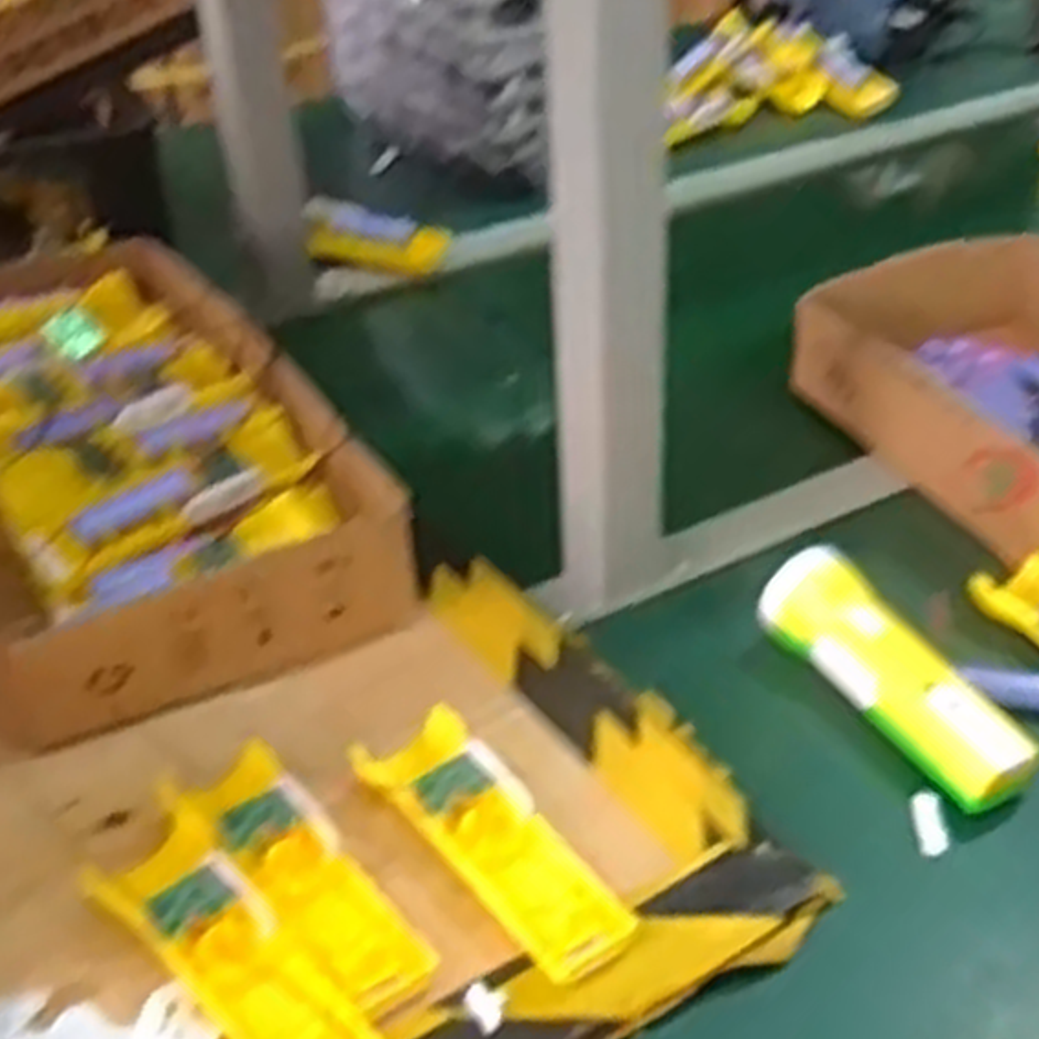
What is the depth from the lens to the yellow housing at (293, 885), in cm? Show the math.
Opposite edges: (223, 775), (419, 1000)
Physical span parallel to the image plane ≈ 13.2 cm
Span in pixels = sqrt((419 - 223)^2 + (1000 - 775)^2) = 298 px
Focal length ≈ 1440 px
Depth = focal length * physical span / span in pixels = 1440 * 13.2 / 298 = 63.8 cm
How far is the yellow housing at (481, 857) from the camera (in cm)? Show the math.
Opposite edges: (403, 744), (605, 965)
Physical span parallel to the image plane ≈ 13.5 cm
Span in pixels = sqrt((605 - 403)^2 + (965 - 744)^2) = 299 px
Depth = focal length * physical span / span in pixels = 1440 * 13.5 / 299 = 65.0 cm
